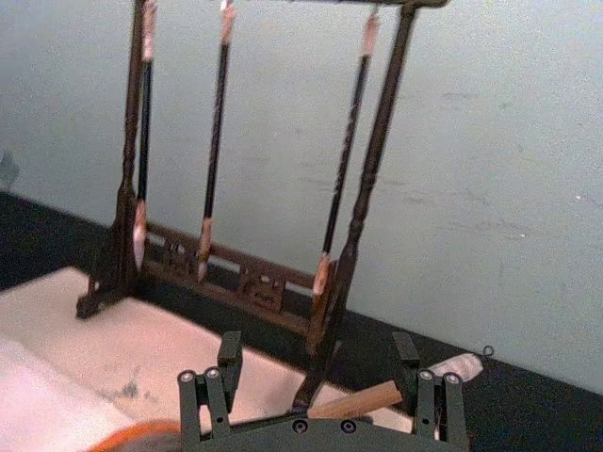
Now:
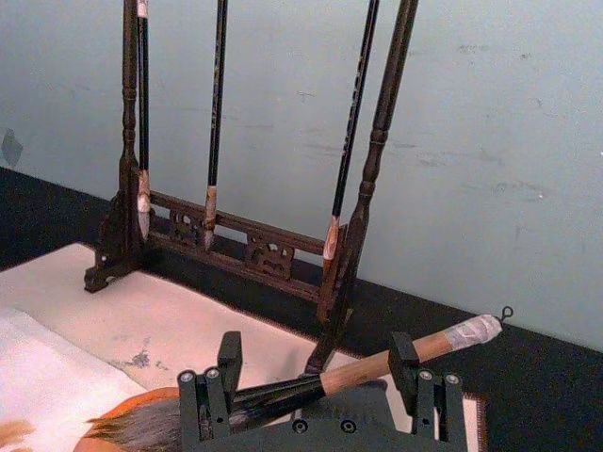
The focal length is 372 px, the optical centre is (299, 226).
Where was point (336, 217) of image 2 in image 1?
[327, 253]
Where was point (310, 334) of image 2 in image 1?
[298, 367]
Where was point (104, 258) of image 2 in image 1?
[97, 285]
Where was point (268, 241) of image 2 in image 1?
[261, 273]
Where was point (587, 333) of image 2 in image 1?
[569, 370]
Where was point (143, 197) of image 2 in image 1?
[139, 227]
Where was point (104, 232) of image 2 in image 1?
[98, 259]
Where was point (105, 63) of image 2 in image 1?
[108, 94]
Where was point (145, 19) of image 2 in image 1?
[151, 58]
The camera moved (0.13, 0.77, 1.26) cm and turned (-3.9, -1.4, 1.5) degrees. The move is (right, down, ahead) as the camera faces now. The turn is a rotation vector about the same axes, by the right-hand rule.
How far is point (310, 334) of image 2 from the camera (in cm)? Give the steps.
Same point in image 1: (298, 367)
Lens distortion: small
With the camera's turn undone = (298, 367) rotated by (3.9, 1.4, -1.5) degrees = (310, 339)
Parallax in y = 339 - 334 = 5 px, too small to triangulate
Depth by eye: about 37.0 cm
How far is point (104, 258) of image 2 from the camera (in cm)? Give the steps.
Same point in image 1: (97, 285)
Lens distortion: small
With the camera's turn undone = (97, 285) rotated by (3.9, 1.4, -1.5) degrees = (112, 264)
Parallax in x = 112 - 104 = 8 px, too small to triangulate
Depth by eye: about 39.8 cm
